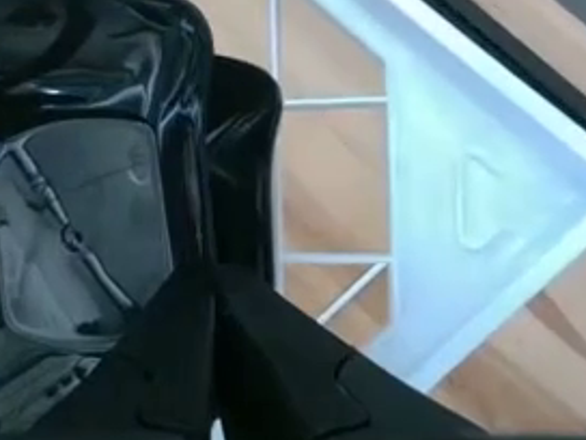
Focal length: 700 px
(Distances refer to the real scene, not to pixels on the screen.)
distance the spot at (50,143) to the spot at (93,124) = 0.008 meters
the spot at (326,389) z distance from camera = 0.070 meters
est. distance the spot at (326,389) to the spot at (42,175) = 0.066 meters
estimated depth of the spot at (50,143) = 0.112 meters
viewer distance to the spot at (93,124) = 0.111 meters
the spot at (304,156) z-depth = 0.318 meters
